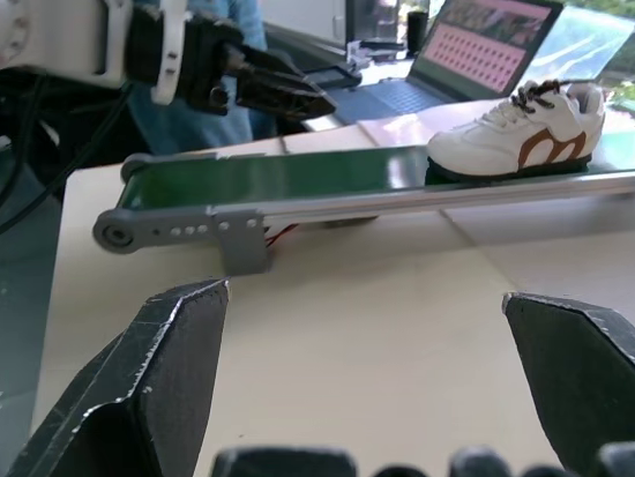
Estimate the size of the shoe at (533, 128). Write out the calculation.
Real size ≈ 14.0 cm
Opposite edges: (431, 140), (603, 121)
Size in pixels = √((603 − 431)² + (140 − 121)²) = 173 px
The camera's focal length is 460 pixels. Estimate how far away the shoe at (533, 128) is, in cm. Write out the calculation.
Depth = focal length × real size ÷ size in pixels = 460 × 14.0 ÷ 173 = 37.2 cm
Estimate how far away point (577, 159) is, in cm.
38.7
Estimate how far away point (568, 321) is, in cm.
7.9
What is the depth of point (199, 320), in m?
0.082
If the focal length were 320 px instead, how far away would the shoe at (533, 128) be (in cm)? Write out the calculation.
Depth = focal length × real size ÷ size in pixels = 320 × 14.0 ÷ 173 = 25.9 cm
